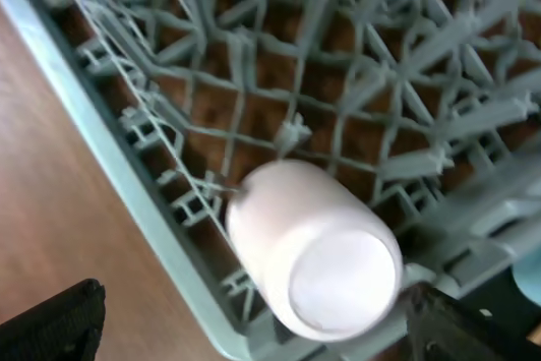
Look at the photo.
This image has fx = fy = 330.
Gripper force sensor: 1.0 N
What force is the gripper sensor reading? 1.0 N
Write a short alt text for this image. A pale pinkish-white cylinder rests in a grey plastic lattice rack, with dark gripper fingers at the lower edges.
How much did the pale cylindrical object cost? The photo can't show what it cost, so I can't tell.
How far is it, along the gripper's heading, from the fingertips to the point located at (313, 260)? 3.5 cm along the approach axis.
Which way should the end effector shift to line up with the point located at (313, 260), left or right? Should be right.
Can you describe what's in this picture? A close-up, slightly blurry view shows a smooth, whitish cylindrical object lying in the corner of a grey plastic rack with a grid base, next to a brown surface, with parts of a dark gripper at the bottom.
